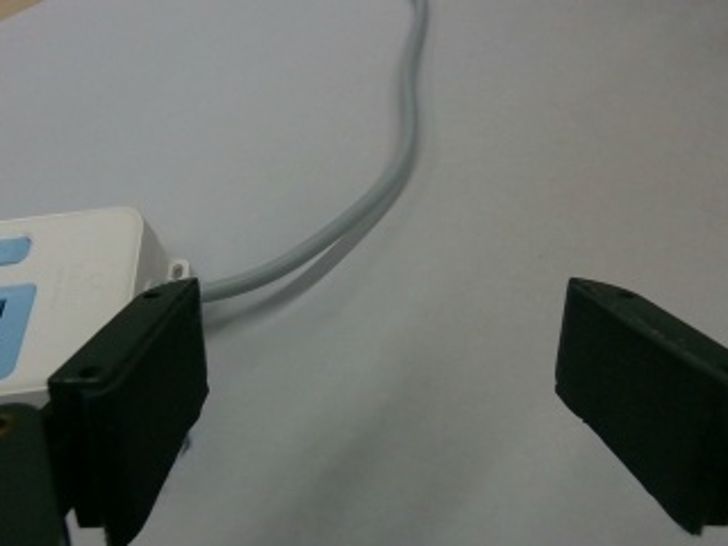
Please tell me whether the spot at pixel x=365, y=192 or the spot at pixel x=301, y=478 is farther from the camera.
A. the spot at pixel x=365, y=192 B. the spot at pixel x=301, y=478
A
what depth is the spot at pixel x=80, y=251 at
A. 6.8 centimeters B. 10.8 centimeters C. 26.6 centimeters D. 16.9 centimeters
D
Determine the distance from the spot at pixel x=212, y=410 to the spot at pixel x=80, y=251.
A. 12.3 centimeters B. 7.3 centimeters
B
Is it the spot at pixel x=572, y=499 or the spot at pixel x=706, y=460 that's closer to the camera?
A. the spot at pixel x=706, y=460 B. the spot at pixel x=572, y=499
A
